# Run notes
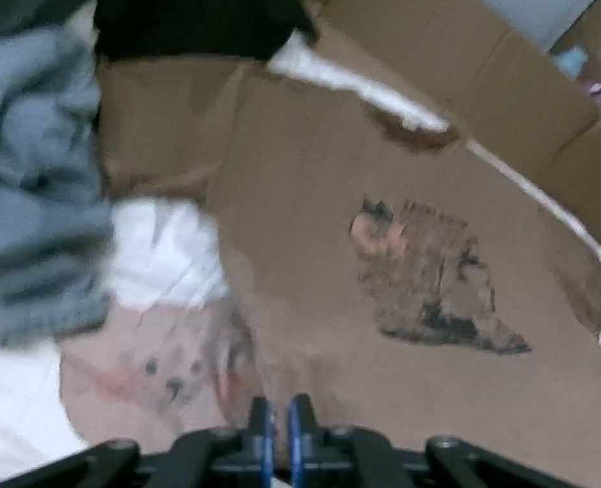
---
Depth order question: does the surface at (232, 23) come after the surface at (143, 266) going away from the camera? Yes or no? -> Yes.
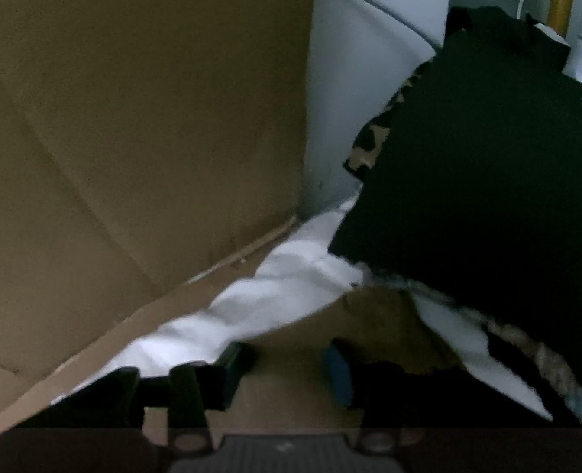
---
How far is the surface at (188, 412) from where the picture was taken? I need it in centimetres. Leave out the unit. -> 6.7
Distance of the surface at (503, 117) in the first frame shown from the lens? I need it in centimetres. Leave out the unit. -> 74.6
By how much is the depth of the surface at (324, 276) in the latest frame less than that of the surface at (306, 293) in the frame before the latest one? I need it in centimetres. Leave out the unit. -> 30.8
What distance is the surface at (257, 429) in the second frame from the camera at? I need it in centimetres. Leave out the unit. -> 12.0
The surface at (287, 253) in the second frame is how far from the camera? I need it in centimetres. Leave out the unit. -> 18.2
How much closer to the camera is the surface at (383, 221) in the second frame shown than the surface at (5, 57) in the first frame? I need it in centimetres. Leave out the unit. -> 20.4
